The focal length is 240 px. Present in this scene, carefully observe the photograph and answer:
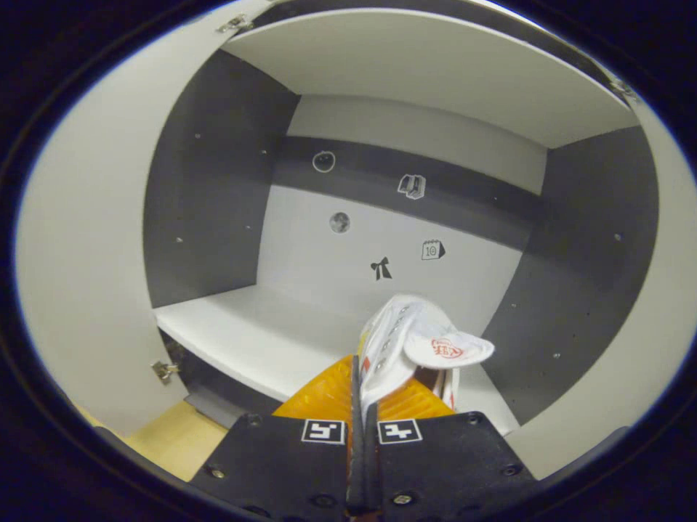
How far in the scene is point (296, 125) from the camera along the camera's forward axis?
0.380 m

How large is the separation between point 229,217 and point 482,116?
0.471 m

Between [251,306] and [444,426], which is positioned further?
[251,306]

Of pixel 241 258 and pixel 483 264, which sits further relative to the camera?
pixel 241 258

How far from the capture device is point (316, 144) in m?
0.382

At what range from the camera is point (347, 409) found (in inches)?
3.29

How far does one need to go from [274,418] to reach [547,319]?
0.956 feet

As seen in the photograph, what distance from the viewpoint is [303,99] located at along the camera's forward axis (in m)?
0.360

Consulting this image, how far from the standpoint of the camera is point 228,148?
27.0 centimetres

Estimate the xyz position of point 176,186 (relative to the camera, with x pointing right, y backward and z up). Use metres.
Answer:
(-0.212, -0.211, 0.104)

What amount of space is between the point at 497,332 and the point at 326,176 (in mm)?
430

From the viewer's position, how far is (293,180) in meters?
0.411

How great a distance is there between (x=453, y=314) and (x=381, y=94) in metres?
0.476

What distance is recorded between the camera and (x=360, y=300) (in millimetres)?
433

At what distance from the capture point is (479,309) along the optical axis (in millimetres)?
368

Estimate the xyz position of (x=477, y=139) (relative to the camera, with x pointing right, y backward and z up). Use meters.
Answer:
(0.218, -0.299, 0.241)

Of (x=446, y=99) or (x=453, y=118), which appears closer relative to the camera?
(x=446, y=99)
